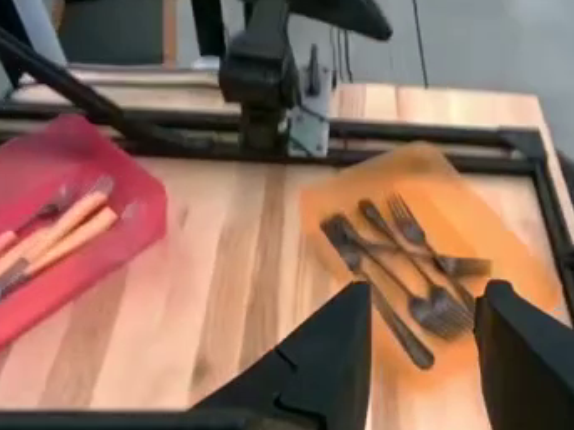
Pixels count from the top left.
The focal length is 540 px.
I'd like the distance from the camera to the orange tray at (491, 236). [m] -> approximately 0.631 m
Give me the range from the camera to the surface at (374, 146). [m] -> approximately 0.741 m
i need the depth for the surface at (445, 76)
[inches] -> approximately 89.8 in
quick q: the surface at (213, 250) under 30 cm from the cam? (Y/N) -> N
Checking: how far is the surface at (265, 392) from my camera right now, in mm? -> approximately 63 mm
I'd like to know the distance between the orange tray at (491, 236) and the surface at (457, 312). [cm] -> approximately 11.4 cm
